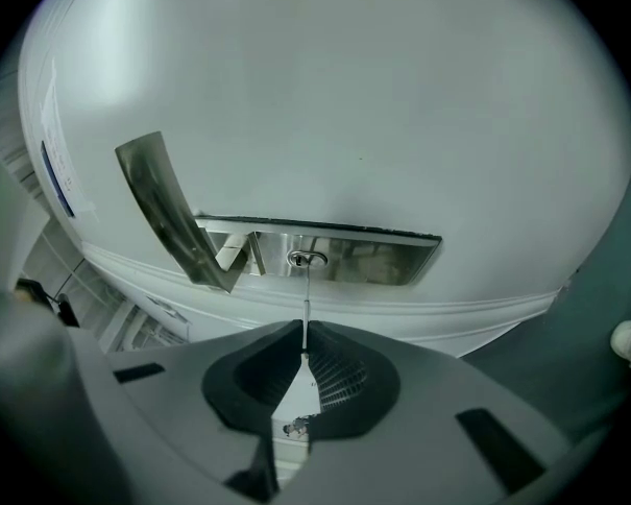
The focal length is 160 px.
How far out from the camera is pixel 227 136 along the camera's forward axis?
8.9 centimetres

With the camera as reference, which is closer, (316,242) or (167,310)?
(316,242)

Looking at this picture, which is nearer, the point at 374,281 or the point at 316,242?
the point at 316,242

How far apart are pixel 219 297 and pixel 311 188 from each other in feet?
0.839

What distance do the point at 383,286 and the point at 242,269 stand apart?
0.167m

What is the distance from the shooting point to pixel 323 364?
8.5 centimetres

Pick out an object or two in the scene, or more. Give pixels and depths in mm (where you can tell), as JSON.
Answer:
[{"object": "steel lock plate", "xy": [382, 260], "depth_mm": 146}, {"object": "lever handle", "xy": [173, 216], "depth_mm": 68}, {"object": "thin metal key", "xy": [306, 304]}, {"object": "keyhole", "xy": [306, 260], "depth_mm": 152}]

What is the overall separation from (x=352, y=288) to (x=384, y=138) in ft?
0.550

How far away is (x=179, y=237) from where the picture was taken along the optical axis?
0.076m

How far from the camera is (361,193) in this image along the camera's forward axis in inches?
4.51

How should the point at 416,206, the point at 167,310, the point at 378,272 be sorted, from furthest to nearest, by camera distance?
1. the point at 167,310
2. the point at 378,272
3. the point at 416,206

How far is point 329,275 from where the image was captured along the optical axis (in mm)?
167

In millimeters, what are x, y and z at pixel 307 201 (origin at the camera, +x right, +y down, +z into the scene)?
(-7, -41, 124)

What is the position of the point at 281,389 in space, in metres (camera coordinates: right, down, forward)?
(-0.020, 0.083, 0.077)

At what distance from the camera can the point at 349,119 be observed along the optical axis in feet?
0.262

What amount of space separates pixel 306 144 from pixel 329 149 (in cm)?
1.6

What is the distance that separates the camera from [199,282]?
0.101m

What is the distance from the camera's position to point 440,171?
0.093 m
